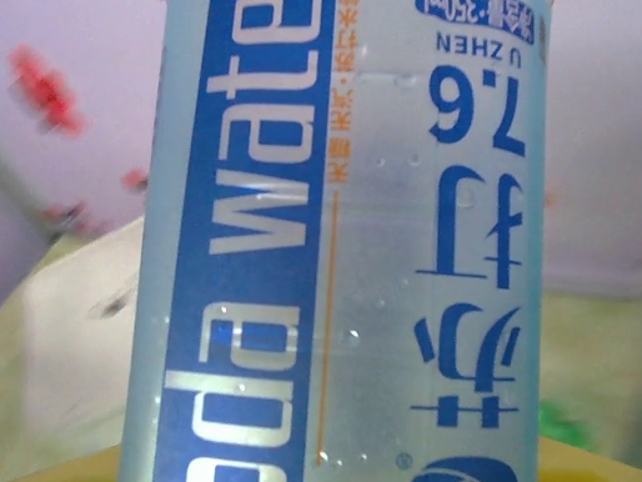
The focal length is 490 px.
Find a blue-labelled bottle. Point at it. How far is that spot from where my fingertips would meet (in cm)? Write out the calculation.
Where the fingertips would meet: pixel (323, 447), depth ≈ 9.3 cm
Blue-labelled bottle: pixel (334, 390), depth ≈ 5.6 cm
Ahead = object depth - fingertip depth = 5.6 - 9.3 = -3.7 cm
Right of the fingertips ≈ 0.1 cm
Down from the fingertips ≈ -2.1 cm
Distance = sqrt(ahead^2 + right^2 + down^2) = sqrt((-3.7)^2 + 0.1^2 + (-2.1)^2) = 4.3 cm
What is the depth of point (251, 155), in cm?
6.1
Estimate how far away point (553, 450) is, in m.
0.07
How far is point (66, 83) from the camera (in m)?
0.57
